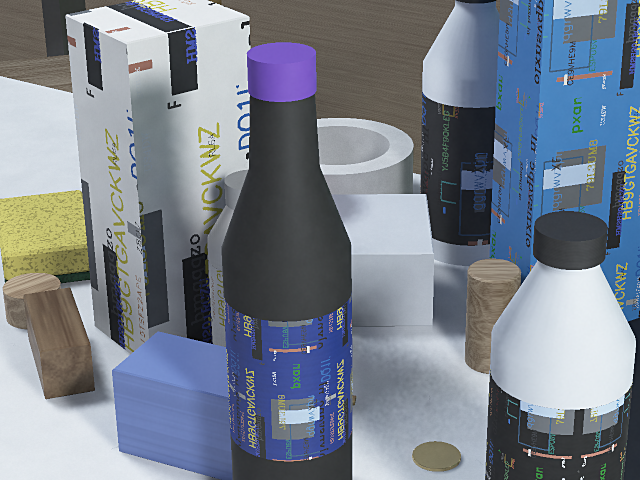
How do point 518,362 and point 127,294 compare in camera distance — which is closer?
point 518,362

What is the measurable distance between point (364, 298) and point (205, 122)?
0.505 ft

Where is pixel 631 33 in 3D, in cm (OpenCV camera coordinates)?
(16.6, -11.0, 75.3)

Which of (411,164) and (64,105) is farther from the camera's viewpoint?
(64,105)

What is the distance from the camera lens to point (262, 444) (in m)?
0.665

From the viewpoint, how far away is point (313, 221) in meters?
0.625

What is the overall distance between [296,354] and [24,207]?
389 millimetres

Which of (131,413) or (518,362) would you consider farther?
(131,413)

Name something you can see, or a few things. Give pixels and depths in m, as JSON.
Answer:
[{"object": "box", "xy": [389, 258], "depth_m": 0.844}, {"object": "block", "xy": [59, 343], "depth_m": 0.787}]

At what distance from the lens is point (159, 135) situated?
30.19 inches

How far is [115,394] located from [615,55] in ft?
1.049

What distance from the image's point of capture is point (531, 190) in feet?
2.550

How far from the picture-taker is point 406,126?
129.64 inches

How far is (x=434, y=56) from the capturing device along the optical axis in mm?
898

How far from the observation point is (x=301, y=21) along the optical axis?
406.9 cm

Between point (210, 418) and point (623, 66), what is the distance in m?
0.290

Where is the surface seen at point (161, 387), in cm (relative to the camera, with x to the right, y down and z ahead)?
(-8.0, 7.5, 71.3)

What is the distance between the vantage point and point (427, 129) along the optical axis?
91.6 centimetres
